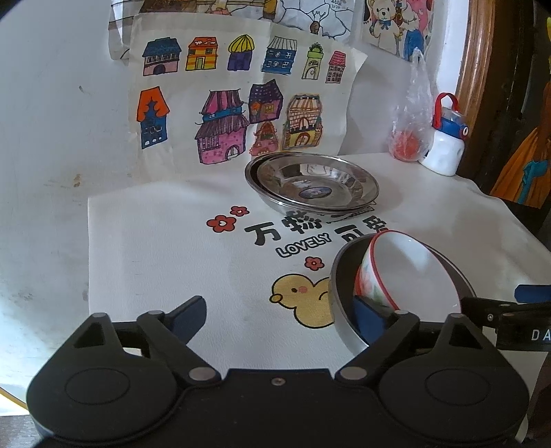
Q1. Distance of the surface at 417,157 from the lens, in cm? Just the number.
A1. 50.2

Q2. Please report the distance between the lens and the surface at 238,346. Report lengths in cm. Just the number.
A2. 16.7

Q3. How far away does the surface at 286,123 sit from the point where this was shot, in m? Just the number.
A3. 0.383

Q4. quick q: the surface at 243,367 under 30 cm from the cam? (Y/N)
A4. Y

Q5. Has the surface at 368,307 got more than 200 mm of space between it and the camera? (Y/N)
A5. N

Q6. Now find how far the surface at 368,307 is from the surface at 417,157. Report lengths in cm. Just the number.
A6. 51.6

